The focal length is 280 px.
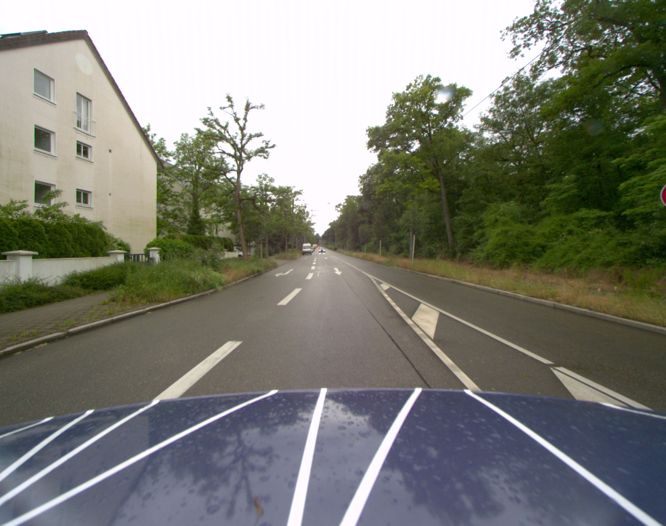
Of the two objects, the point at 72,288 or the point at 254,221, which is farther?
the point at 254,221

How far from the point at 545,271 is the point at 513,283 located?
7.47m

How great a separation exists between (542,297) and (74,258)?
50.5 feet

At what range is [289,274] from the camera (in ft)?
56.5

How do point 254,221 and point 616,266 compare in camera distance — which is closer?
point 616,266

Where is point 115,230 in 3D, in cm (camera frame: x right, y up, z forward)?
(-1382, 209, 1721)

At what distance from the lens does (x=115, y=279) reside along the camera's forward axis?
1020 centimetres

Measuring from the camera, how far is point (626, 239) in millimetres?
12513

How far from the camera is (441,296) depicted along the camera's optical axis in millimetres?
9658

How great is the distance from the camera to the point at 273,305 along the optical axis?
26.5ft

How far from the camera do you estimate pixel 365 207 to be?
6395cm

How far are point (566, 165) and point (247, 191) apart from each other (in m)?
21.9

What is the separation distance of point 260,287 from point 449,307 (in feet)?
24.2

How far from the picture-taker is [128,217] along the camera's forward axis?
18211 mm

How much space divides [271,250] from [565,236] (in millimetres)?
38722

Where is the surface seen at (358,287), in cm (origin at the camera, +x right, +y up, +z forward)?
(101, -96, 1124)

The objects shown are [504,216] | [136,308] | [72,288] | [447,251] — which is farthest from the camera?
[447,251]

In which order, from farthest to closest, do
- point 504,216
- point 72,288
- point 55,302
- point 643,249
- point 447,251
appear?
point 447,251 > point 504,216 > point 643,249 > point 72,288 > point 55,302

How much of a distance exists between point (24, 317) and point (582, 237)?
70.0ft

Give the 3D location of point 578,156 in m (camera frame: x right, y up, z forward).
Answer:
(16.41, 7.15, 18.92)

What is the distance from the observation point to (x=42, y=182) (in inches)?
511

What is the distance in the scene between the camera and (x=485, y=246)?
2040 centimetres

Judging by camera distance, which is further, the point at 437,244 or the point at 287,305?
the point at 437,244
